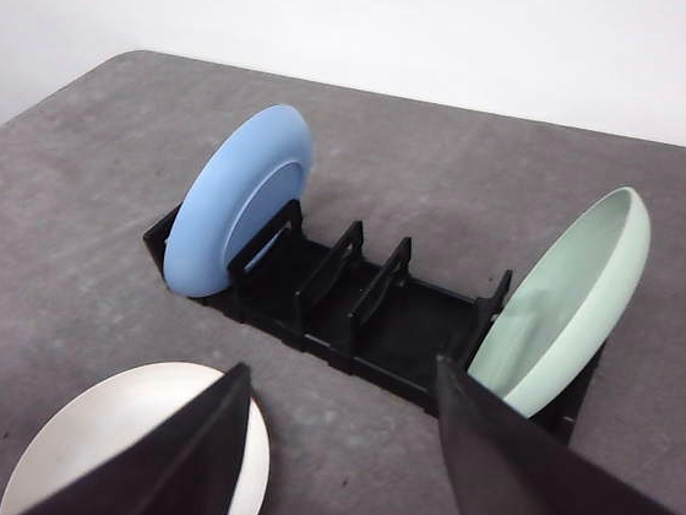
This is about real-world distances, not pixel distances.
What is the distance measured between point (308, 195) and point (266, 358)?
9.11 inches

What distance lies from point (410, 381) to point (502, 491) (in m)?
0.37

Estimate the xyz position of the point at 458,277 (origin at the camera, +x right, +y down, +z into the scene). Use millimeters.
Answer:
(115, 20, 550)

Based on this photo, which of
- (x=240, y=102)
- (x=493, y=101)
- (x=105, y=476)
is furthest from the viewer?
(x=240, y=102)

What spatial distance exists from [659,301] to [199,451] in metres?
0.52

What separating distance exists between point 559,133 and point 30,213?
0.67m

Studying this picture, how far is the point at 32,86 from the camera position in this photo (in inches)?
50.22

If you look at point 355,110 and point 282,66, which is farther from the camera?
point 282,66

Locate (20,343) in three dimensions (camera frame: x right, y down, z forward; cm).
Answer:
(-31.7, 8.5, 54.8)

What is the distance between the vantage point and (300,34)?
2.693 feet

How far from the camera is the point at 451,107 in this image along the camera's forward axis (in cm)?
76.7

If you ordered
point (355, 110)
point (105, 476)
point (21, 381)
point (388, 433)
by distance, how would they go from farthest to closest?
point (355, 110) > point (21, 381) > point (388, 433) > point (105, 476)

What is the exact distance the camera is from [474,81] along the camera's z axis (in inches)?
28.84

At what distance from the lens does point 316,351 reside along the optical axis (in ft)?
1.62

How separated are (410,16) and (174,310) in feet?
1.56

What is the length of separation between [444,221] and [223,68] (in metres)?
0.52

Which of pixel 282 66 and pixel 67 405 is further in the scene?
pixel 282 66

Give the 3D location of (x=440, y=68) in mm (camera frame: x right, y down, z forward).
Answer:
(131, -255, 745)

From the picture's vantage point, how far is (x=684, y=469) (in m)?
0.40

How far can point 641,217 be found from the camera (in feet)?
1.06

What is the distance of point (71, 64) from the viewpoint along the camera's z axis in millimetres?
1144

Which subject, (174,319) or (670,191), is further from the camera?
(670,191)

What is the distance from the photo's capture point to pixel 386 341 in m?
0.49
